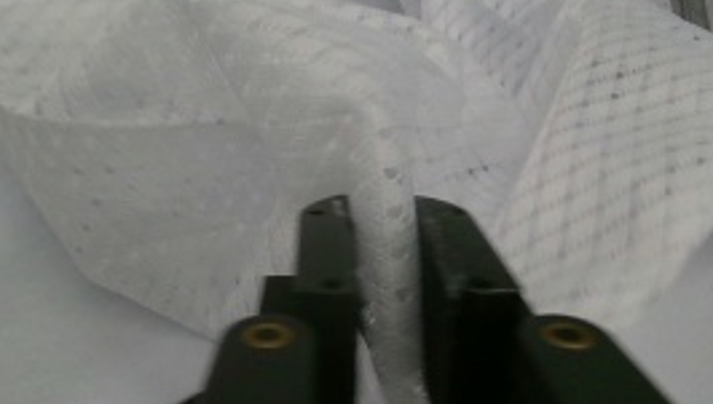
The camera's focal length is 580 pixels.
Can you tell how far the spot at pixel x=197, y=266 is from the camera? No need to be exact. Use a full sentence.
The spot at pixel x=197, y=266 has a depth from the camera of 13 centimeters.
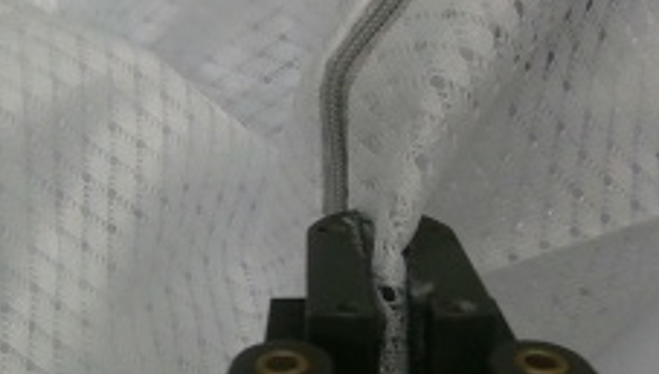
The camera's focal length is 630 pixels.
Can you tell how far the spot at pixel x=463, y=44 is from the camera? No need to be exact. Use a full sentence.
The spot at pixel x=463, y=44 has a depth from the camera of 10 centimeters.
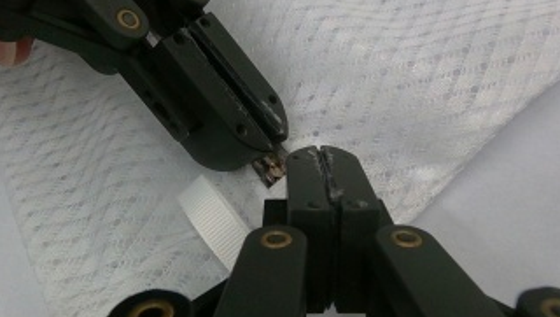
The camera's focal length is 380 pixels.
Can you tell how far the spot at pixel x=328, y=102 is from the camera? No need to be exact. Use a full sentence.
The spot at pixel x=328, y=102 has a depth from the camera of 13 centimeters.
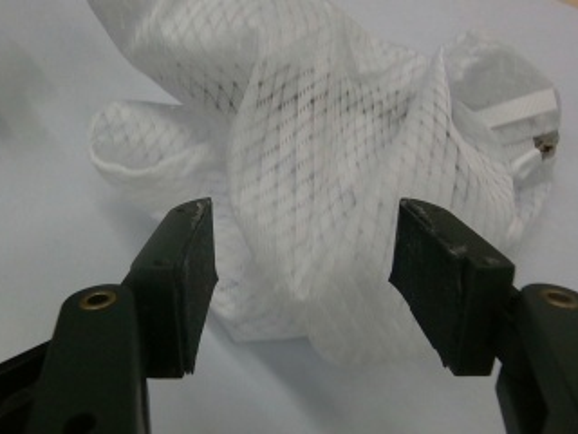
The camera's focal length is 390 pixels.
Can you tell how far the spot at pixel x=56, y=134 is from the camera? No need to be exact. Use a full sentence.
The spot at pixel x=56, y=134 has a depth from the camera of 26 centimeters.
